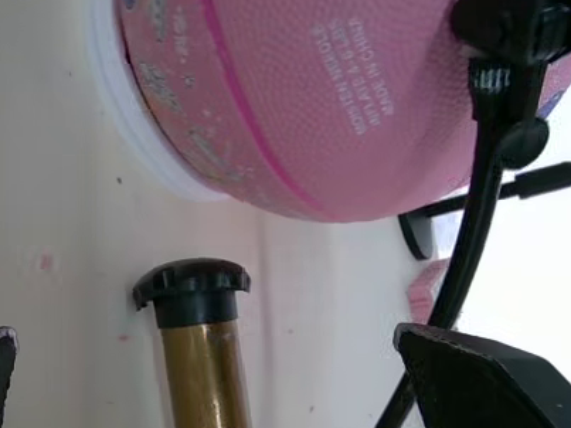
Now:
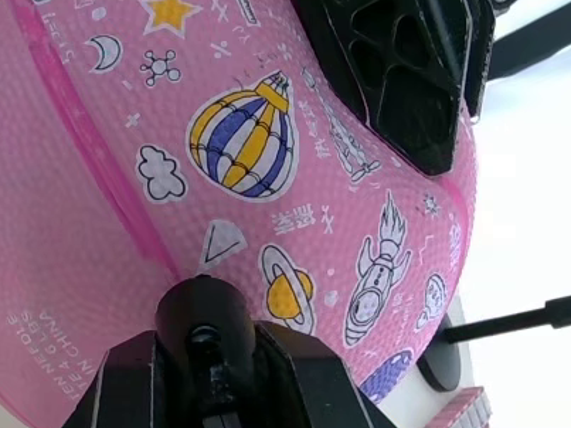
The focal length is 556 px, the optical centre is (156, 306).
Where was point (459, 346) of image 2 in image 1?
[435, 221]
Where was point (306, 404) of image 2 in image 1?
on the gripper
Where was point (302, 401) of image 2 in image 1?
on the gripper
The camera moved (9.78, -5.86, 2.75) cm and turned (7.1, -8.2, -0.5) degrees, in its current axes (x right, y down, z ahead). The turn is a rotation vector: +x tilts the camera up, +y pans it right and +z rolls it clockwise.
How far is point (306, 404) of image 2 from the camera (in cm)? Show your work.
Same point in image 1: it moves with the camera, so can't triangulate
Depth by eye: about 7.1 cm
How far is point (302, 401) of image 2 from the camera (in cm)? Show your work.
Same point in image 1: it moves with the camera, so can't triangulate
Depth by eye: about 7.2 cm
